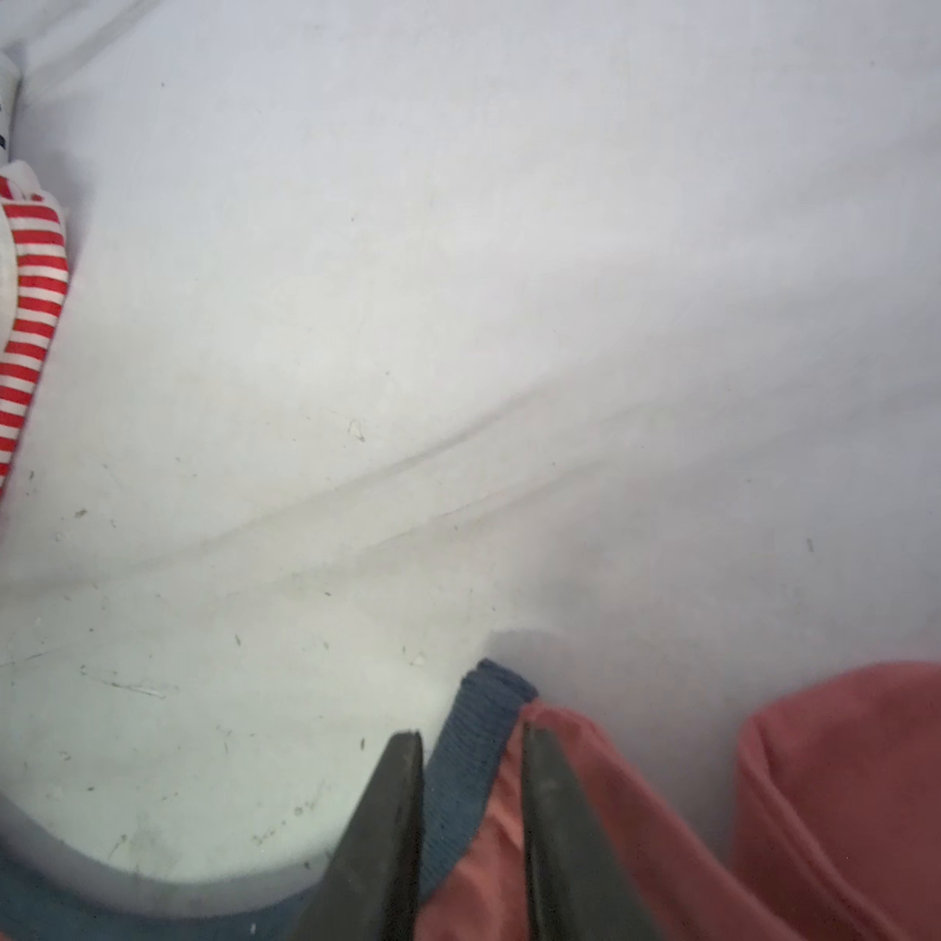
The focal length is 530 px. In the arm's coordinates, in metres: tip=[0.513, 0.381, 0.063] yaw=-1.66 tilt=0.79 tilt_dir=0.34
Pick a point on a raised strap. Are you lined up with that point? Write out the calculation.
Raised strap: at (482, 716)
Where the gripper would land if lowered straight down: (517, 718)
Gap right in the picture ≈ -0.008 m
Gap up in the picture ≈ 0.000 m
Picture right, in the arm's axes = (cos(yaw), sin(yaw)) = (cos(-1.66), sin(-1.66)) = (-0.089, -0.996)
Picture up, in the arm's axes = (-sin(yaw), cos(yaw)) = (0.996, -0.089)
Move = gap right · picture right + gap up · picture up = -0.008 · (-0.089, -0.996) + 0.000 · (0.996, -0.089) = (0.001, 0.008) m
New position = tip + move = (0.513, 0.381) + (0.001, 0.008) = (0.514, 0.389) m
Distance to move = √(0.001² + 0.008²) = 0.008 m
Lined up (within 0.02 m)? 0.008 < 0.02, so yes
